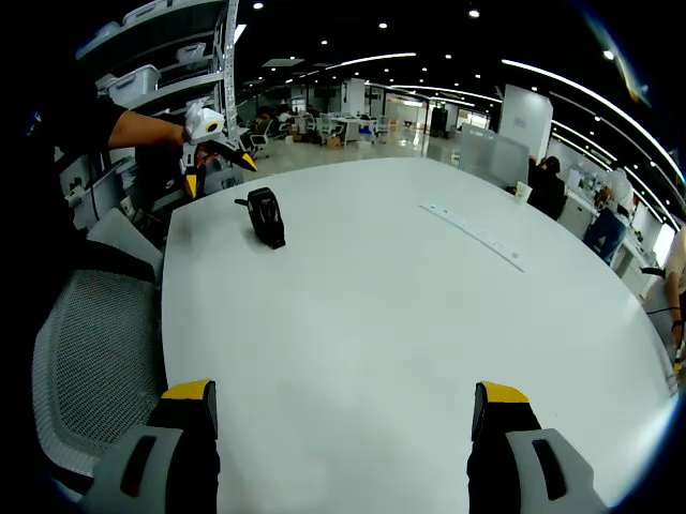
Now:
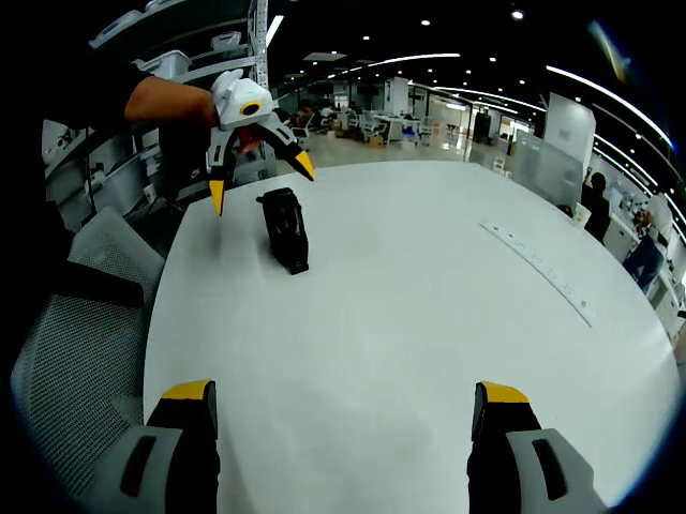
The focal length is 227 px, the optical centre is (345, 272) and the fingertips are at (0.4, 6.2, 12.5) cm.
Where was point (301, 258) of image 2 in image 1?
[280, 236]
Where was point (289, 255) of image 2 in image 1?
[271, 235]
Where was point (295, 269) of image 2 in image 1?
[276, 244]
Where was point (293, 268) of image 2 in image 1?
[274, 244]
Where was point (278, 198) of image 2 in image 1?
[259, 194]
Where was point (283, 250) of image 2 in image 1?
[265, 232]
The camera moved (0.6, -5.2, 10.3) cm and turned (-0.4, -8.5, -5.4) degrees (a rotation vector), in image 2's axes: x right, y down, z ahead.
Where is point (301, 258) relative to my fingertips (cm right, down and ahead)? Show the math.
Same point in image 1: (280, 236)
Lens distortion: too large to triangulate
Depth ≈ 28.0 cm
Right of the camera ≈ -5.6 cm
Down from the camera ≈ -1.7 cm
From the fingertips = (right, down, depth) - fingertips = (-5.6, -1.7, 28.0) - (0.4, 6.2, 12.5) = (-6.0, -7.9, 15.5) cm
Is that point where the fingertips would close? no
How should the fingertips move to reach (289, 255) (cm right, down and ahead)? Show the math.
Same point in image 1: (271, 235)
Lens distortion: too large to triangulate
Depth ≈ 27.6 cm
Right of the camera ≈ -6.9 cm
Down from the camera ≈ -2.2 cm
From the fingertips = (right, down, depth) - fingertips = (-6.9, -2.2, 27.6) - (0.4, 6.2, 12.5) = (-7.3, -8.4, 15.1) cm
Is that point where the fingertips would close? no
